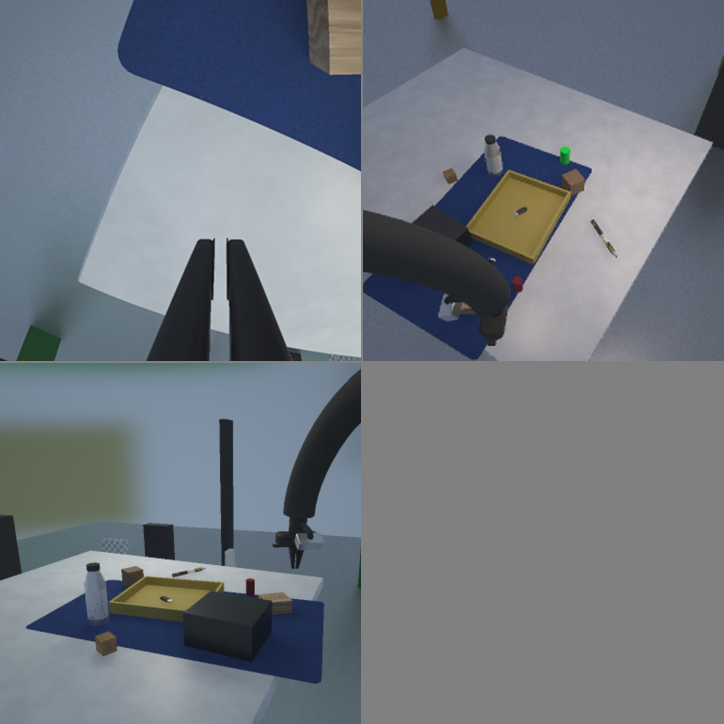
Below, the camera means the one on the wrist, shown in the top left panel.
Query: how far away is the point at (339, 48) from the camera in this shot
Result: 10.3 centimeters
Query: Depth order question: does the point at (256, 228) come after the point at (224, 314) going away from the camera?
Result: no
Query: Find the distance between the point at (101, 237) and the point at (224, 314).
Result: 13.8 centimeters
Query: Report the depth difference of the point at (5, 40) with respect to the point at (213, 302).
Result: 59.6 centimeters
Query: How far into the scene is the point at (77, 203), counting from the camera?
Result: 118.5 centimeters
Query: How much distance separates the camera from the point at (101, 237)?
Result: 22.1 centimeters
Query: Next, the distance between the point at (339, 48) and the point at (213, 302).
Result: 22.6 centimeters
